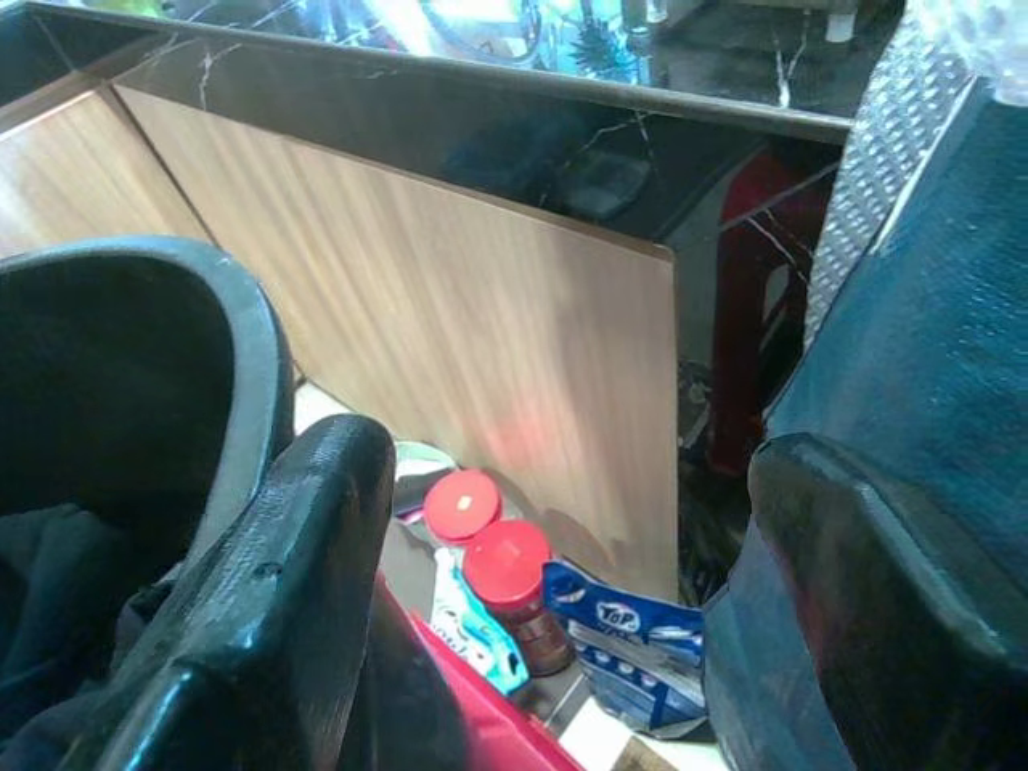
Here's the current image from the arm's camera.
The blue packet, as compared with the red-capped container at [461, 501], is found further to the right in the image.
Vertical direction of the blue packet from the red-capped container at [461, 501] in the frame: down
